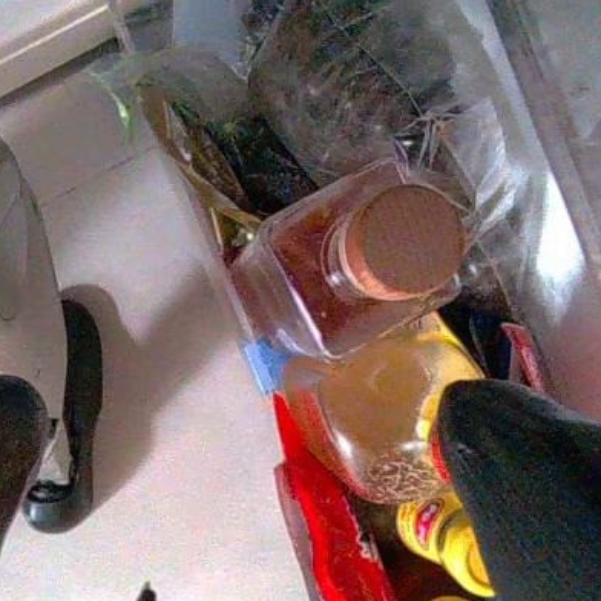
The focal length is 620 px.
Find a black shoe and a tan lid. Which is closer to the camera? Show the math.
Black shoe: at (55, 508), depth ~ 58.0 cm
Tan lid: at (402, 244), depth ~ 18.9 cm
Comparison: 18.9 < 58.0
Answer: tan lid
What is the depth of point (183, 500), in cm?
59.1
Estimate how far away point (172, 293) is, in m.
0.605
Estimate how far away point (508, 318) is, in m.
0.302
